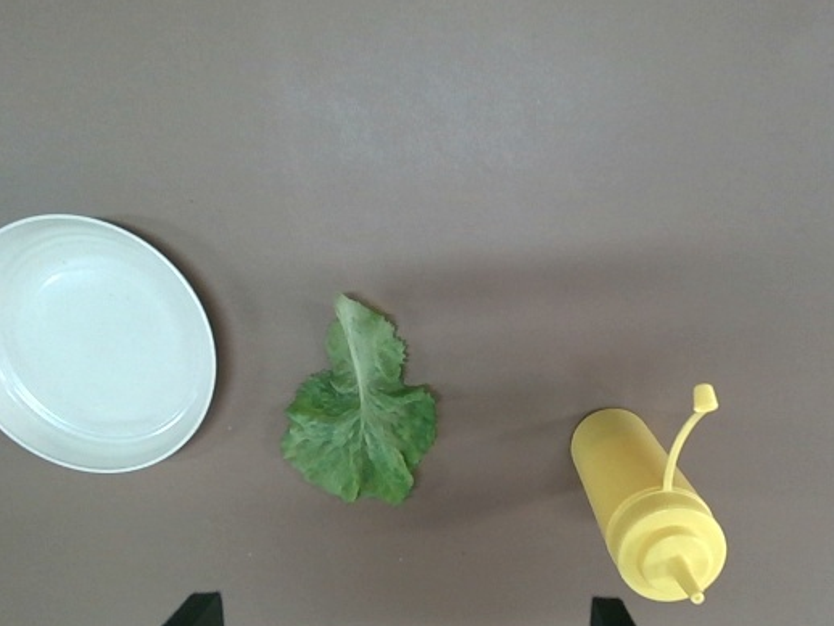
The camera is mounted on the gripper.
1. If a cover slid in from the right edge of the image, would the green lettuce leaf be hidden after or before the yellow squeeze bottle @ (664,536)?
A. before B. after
B. after
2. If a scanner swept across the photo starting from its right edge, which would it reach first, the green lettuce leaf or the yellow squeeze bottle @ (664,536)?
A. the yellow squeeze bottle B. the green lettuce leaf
A. the yellow squeeze bottle
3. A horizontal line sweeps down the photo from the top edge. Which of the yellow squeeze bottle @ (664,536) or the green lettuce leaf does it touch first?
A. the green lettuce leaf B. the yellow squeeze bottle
A. the green lettuce leaf
